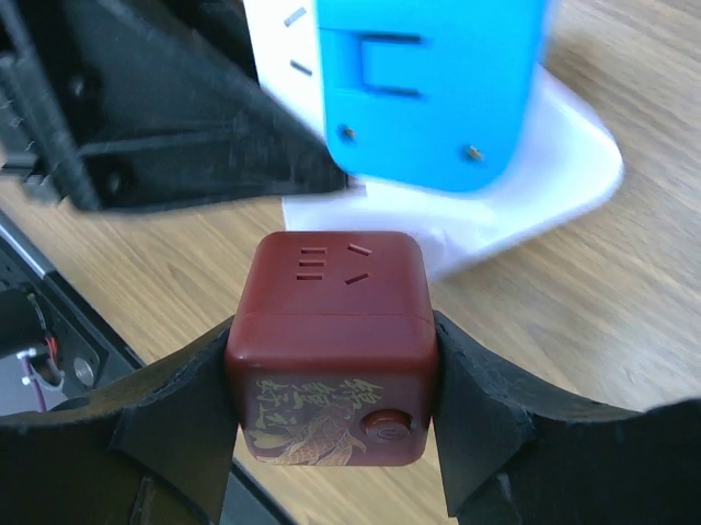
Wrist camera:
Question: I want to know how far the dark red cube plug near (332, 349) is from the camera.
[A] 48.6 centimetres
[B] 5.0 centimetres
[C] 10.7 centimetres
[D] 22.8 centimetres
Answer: [C]

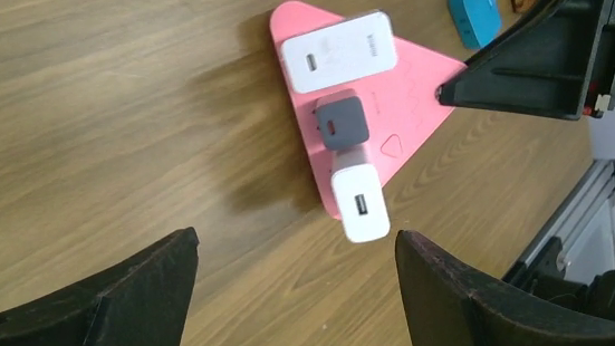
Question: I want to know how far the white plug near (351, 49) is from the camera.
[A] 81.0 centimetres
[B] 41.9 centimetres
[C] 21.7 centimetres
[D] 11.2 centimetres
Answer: [C]

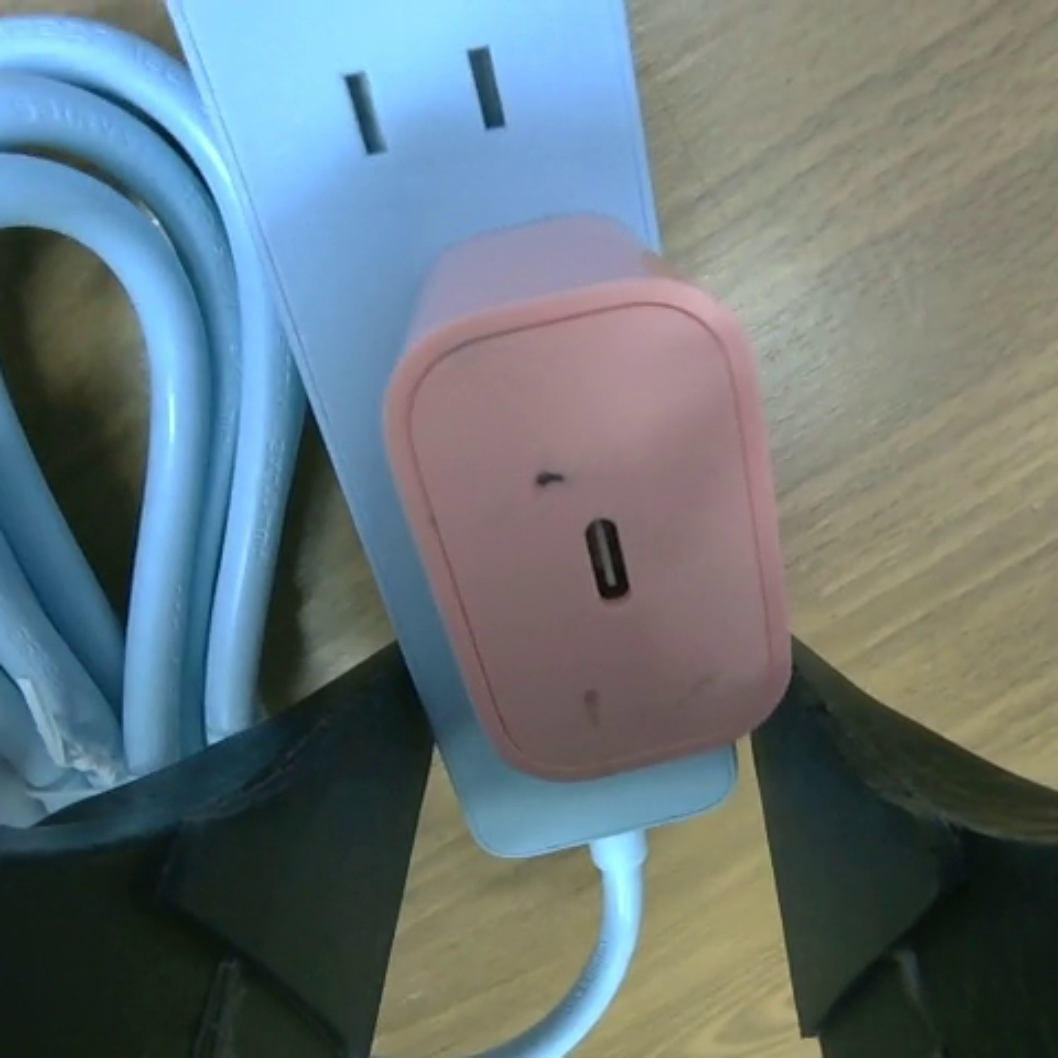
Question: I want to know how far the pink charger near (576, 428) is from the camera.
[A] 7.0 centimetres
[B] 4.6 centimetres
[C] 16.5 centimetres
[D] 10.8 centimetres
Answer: [A]

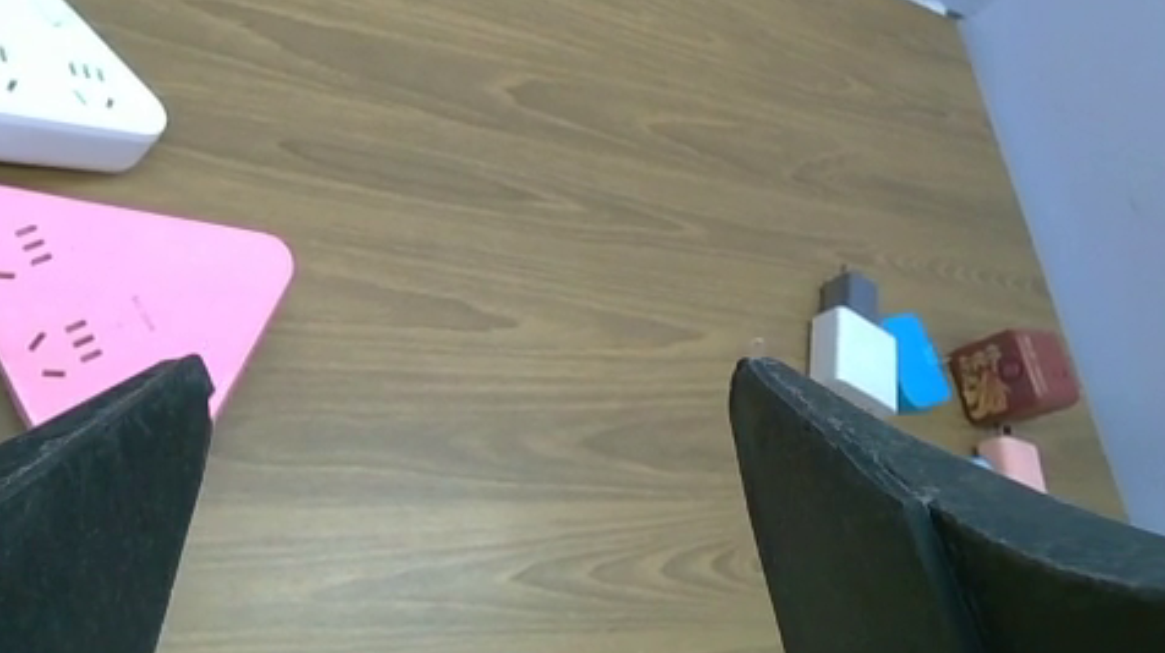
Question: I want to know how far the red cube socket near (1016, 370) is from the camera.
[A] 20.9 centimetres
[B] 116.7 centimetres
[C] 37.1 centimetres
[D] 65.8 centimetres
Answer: [D]

